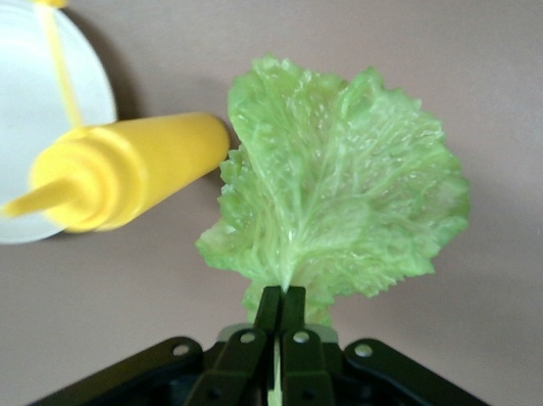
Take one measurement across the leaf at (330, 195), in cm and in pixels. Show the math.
True size ~ 10.8 cm
Opposite edges: (223, 181), (468, 214)
Size in pixels = sqrt((468 - 223)**2 + (214 - 181)**2) = 247 px
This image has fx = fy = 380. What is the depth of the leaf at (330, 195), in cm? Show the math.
Depth = focal length * true size / size in pixels = 380 * 10.8 / 247 = 16.6 cm
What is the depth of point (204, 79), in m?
0.287
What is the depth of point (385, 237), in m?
0.159
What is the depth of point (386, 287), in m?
0.172
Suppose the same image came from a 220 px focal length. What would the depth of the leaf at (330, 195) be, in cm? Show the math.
Depth = focal length * true size / size in pixels = 220 * 10.8 / 247 = 9.6 cm
